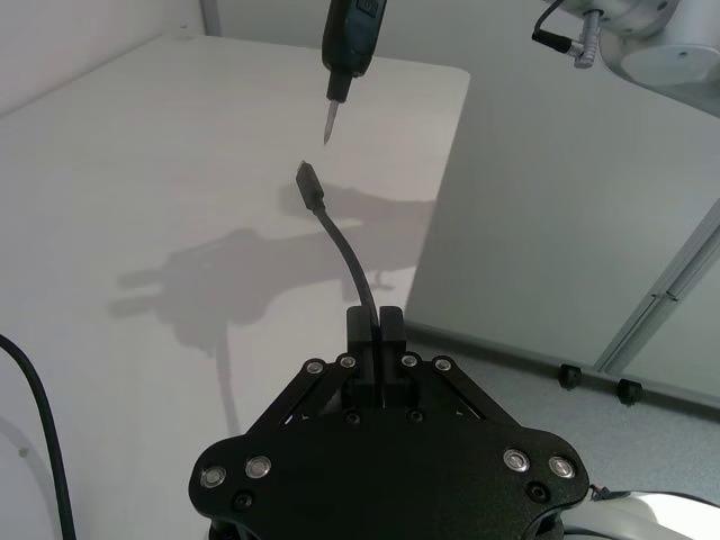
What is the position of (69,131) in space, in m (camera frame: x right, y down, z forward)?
(-0.323, -0.157, 0.488)

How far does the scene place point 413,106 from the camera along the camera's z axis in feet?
2.030

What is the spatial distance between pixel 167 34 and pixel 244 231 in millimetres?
623

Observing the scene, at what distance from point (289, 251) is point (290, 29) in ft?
1.964

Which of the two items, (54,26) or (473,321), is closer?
(54,26)

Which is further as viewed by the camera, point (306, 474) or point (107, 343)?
point (107, 343)

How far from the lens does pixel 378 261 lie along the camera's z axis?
1.193ft

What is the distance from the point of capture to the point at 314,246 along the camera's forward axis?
37.4 centimetres

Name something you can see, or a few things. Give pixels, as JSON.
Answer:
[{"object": "small dark plug", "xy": [309, 186]}]

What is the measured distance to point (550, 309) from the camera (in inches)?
36.59

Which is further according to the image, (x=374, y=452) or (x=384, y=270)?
(x=384, y=270)

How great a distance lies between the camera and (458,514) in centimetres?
9.4

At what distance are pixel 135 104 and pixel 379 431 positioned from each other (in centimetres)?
59.2

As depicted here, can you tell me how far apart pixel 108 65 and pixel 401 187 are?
51.2cm

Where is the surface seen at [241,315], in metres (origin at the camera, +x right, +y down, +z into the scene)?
(-0.082, 0.030, 0.308)

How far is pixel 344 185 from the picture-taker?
0.450 meters

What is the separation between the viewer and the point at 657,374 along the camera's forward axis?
951 mm

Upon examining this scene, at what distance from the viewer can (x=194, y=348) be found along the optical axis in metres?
0.285
